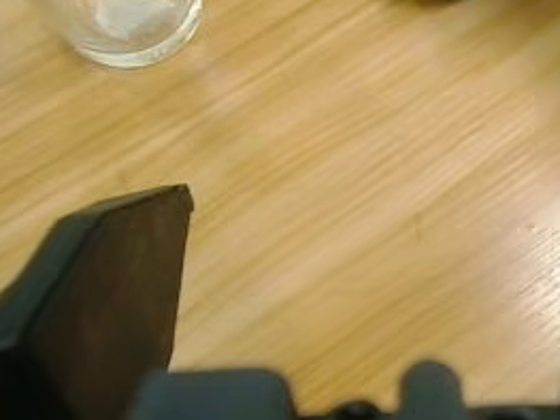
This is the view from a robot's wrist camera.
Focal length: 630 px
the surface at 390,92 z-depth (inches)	11.7
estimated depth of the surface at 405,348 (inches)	10.7
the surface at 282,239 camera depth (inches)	11.3
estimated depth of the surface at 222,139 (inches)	11.8
